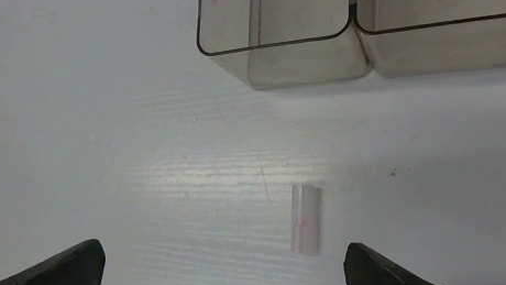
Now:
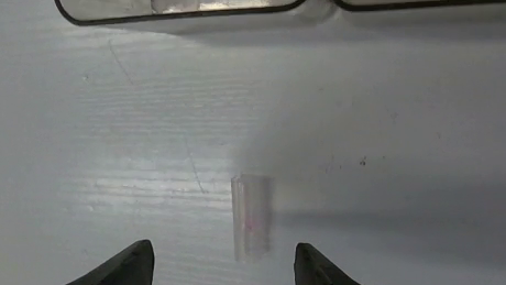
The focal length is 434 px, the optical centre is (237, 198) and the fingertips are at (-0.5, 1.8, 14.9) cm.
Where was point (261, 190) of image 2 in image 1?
[313, 197]
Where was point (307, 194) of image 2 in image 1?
[349, 200]
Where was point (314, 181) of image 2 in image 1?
[355, 189]
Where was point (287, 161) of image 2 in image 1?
[335, 174]
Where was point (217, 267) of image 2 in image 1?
[274, 261]
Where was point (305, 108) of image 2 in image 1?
[349, 136]
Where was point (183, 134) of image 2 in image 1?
[258, 157]
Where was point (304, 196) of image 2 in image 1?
[346, 201]
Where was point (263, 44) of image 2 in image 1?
[321, 94]
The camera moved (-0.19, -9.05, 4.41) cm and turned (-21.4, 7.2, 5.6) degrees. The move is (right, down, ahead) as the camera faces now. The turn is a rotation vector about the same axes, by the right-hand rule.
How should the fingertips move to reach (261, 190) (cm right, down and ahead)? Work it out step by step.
Same point in image 1: (313, 197)
Lens distortion: small
Without the rotation = (313, 197) rotated by (21.4, -7.2, -5.6) degrees = (252, 23)
Shift in y = 23 - 190 = -167 px
Pixels from centre = 23 - 198 = -175 px
Depth = (focal length × move down - pixels from centre × move ahead) / shift = (434 × (-9.05) - (-175) × 4.41) / (-167) = (-3927.7 - (-771.75)) / (-167) = -3155.95 / (-167) = 18.9 cm
Right of the camera = (x - centre x) × depth / focal length = (261 - 237) × 18.9 / 434 = 1.0 cm
Down from the camera = (y - centre y) × depth / focal length = (190 - 198) × 18.9 / 434 = -0.3 cm
Offset = (right, down, depth) - fingertips = (1.0, -0.3, 18.9) - (-0.5, 1.8, 14.9) = (1.5, -2.1, 4.0) cm
Would the fingertips close on that exact spot? no
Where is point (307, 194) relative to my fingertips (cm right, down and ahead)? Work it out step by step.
Same point in image 1: (349, 200)
Lens distortion: small
Without the rotation = (349, 200) rotated by (21.4, -7.2, -5.6) degrees = (289, 23)
Shift in y = 23 - 194 = -171 px
Pixels from centre = 23 - 198 = -175 px
Depth = (focal length × move down - pixels from centre × move ahead) / shift = (434 × (-9.05) - (-175) × 4.41) / (-171) = (-3927.7 - (-771.75)) / (-171) = -3155.95 / (-171) = 18.5 cm
Right of the camera = (x - centre x) × depth / focal length = (307 - 237) × 18.5 / 434 = 3.0 cm
Down from the camera = (y - centre y) × depth / focal length = (194 - 198) × 18.5 / 434 = -0.2 cm
Offset = (right, down, depth) - fingertips = (3.0, -0.2, 18.5) - (-0.5, 1.8, 14.9) = (3.5, -2.0, 3.6) cm
Would the fingertips close on that exact spot? no
